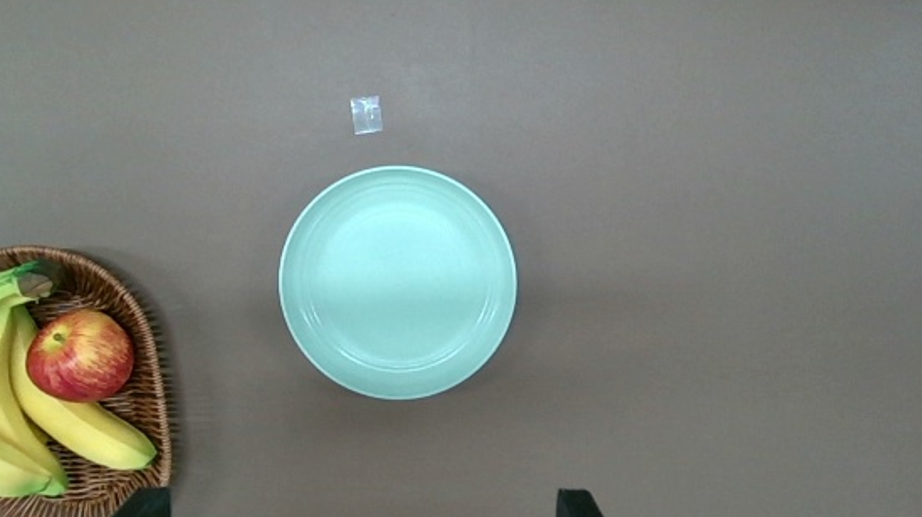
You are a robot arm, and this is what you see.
Q: Given a maximum jaw aperture of 40 centimeters, is the pale mint-green plate at [398, 282] too wide to be grasped between the jaws? Yes or no?
A: No.
Q: With respect to the picture, does the small white tag head down or up to reach the pale mint-green plate at [398, 282]?
A: Down.
